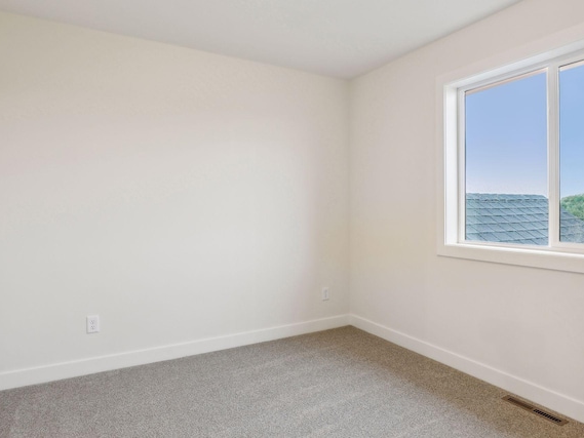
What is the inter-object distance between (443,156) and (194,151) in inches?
76.2

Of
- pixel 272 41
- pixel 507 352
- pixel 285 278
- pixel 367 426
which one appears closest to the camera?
pixel 367 426

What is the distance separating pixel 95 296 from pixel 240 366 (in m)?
1.17

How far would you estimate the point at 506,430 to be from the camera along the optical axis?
203cm

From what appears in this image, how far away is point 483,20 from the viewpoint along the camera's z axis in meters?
2.55

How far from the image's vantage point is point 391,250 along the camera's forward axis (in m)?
3.36

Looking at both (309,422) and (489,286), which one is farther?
(489,286)

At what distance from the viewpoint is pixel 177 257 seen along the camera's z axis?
301 centimetres

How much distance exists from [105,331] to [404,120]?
2.87 meters

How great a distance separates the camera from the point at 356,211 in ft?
12.4

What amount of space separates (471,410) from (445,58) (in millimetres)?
2372

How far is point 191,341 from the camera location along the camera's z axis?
10.1ft

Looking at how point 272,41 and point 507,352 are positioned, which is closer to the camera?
point 507,352

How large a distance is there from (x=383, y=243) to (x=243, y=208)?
1291 millimetres

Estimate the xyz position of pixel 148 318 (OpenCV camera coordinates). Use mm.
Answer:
(-1107, 767, 2915)

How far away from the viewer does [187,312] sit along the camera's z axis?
10.0 ft

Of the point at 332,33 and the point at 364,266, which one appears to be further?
the point at 364,266

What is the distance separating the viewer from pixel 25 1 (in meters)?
2.32

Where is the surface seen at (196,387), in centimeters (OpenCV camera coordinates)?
(-63, 111, 250)

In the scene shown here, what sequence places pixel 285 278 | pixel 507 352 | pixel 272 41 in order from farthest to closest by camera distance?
pixel 285 278 → pixel 272 41 → pixel 507 352

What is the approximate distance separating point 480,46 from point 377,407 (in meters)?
2.42

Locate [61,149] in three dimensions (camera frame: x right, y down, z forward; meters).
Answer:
(-1.60, -0.48, 2.61)

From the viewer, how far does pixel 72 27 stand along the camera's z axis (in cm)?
263
